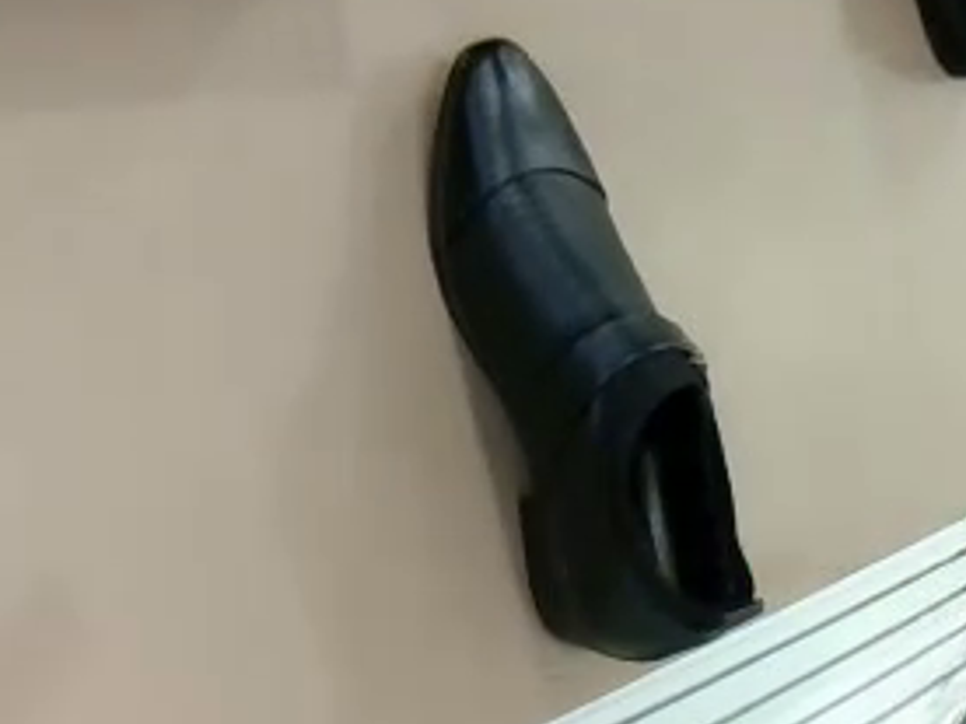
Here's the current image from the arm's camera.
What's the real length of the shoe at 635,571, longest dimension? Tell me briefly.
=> I'd guess 27.0 cm.
